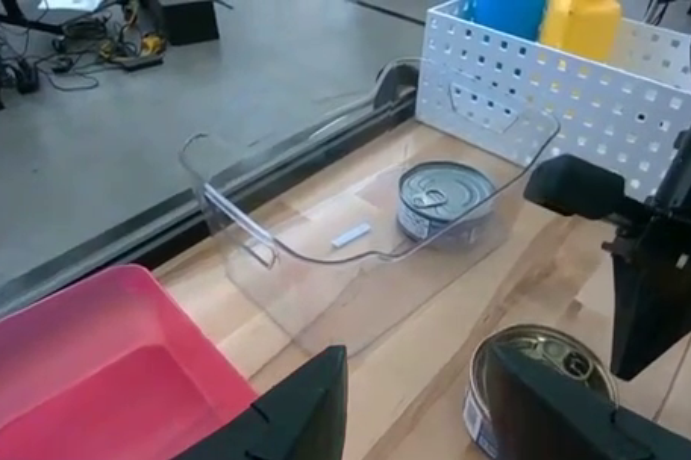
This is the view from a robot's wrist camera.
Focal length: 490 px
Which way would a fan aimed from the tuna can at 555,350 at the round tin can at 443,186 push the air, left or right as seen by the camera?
left
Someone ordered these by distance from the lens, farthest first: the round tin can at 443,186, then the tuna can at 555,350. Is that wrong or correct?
correct
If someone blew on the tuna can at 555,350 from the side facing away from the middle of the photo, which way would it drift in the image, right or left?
left
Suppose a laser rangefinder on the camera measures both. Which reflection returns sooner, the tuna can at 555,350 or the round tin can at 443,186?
the tuna can
